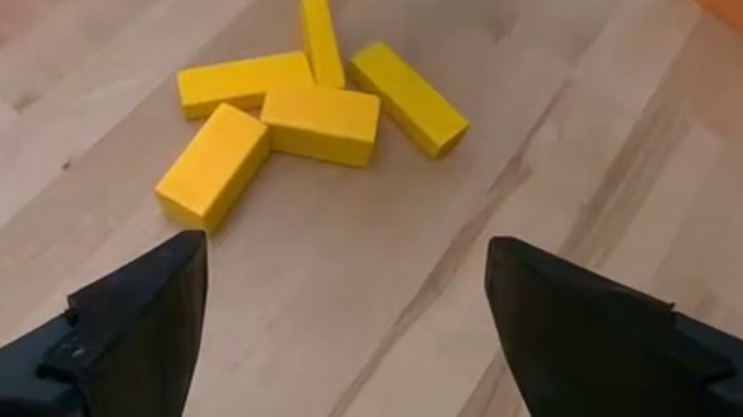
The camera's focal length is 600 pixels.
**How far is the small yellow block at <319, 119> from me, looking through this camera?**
About 313 millimeters from the camera.

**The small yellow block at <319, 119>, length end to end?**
It's 60 millimeters long.

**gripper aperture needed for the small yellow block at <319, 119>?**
Around 37 millimeters, I'd say.

